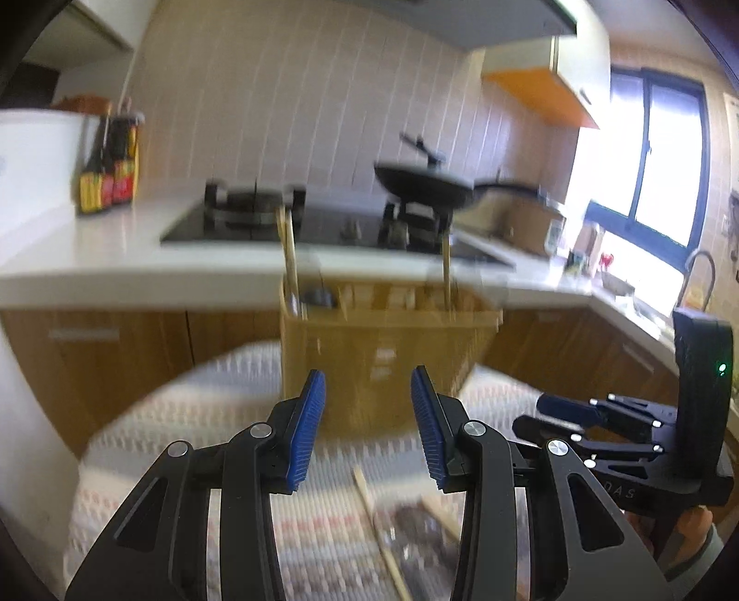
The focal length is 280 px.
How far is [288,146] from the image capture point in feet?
2.43

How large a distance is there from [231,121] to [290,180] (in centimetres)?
27.7

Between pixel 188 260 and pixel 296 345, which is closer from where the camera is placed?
pixel 296 345

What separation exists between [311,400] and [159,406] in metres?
0.25

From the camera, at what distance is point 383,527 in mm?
182

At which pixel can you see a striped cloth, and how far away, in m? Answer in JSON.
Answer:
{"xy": [184, 425], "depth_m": 0.220}

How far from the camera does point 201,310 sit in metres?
0.31

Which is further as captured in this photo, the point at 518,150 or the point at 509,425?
the point at 518,150

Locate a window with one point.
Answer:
(655, 162)

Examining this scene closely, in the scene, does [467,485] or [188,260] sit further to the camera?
[188,260]

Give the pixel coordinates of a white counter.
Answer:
(93, 258)

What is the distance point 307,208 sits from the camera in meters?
0.71

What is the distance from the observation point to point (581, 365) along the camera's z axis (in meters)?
0.76

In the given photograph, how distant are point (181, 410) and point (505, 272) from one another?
0.62 meters

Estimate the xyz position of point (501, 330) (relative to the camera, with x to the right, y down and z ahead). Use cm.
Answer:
(30.0, 5.5, 59.5)

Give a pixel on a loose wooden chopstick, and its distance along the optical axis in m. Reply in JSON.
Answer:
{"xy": [379, 531], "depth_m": 0.178}

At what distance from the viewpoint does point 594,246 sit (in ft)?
3.13

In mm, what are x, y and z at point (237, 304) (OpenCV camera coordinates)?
(-155, -2, 309)

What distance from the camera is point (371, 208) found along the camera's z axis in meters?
0.90

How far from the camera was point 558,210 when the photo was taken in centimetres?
89.0

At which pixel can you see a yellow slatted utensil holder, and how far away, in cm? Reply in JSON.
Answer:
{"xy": [383, 356], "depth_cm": 21.0}

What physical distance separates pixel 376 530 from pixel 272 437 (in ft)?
0.61

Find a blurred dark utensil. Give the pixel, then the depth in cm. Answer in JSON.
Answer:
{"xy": [410, 522], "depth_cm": 18.8}
